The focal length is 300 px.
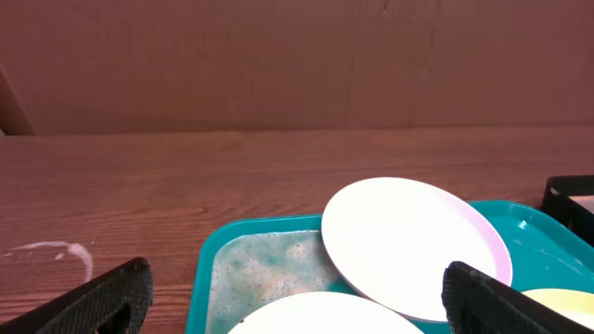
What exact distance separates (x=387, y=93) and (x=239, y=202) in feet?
1.233

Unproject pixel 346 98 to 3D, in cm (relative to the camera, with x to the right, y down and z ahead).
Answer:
(9.4, -13.7, 60.0)

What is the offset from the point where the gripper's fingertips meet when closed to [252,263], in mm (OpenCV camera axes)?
(-47, 64, 213)

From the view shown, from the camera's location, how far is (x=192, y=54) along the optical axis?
53.6cm

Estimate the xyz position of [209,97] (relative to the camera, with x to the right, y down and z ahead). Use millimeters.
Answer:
(-174, -135, 581)

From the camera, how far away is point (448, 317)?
93 mm

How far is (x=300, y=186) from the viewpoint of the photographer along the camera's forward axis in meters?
0.444

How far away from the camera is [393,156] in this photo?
0.530 meters

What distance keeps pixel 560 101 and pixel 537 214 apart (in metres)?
0.437

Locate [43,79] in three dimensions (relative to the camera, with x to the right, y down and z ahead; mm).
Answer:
(-469, -162, 545)

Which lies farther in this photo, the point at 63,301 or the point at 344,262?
the point at 344,262

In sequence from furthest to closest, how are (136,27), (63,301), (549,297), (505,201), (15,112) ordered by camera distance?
(15,112)
(136,27)
(505,201)
(549,297)
(63,301)

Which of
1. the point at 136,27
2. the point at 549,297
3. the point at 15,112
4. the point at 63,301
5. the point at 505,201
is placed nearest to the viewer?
the point at 63,301

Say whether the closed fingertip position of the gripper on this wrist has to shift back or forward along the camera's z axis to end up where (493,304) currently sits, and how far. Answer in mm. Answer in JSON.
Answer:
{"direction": "back", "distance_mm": 23}

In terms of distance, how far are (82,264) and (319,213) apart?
10.57 inches

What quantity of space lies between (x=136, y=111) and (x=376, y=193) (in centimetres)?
48.7

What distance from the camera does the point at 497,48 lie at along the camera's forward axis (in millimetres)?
572

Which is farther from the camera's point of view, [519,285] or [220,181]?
[220,181]

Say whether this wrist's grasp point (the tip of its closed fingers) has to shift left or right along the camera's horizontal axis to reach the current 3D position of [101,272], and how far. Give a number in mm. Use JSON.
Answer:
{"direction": "left", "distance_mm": 200}

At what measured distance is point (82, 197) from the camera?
41.2cm

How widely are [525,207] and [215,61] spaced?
529mm

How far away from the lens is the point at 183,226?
36.3cm

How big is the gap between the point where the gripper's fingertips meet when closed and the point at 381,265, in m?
0.239

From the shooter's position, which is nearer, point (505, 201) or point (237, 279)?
point (237, 279)

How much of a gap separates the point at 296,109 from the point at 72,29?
408mm

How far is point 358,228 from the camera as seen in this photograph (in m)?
0.340

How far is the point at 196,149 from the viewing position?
0.538 m
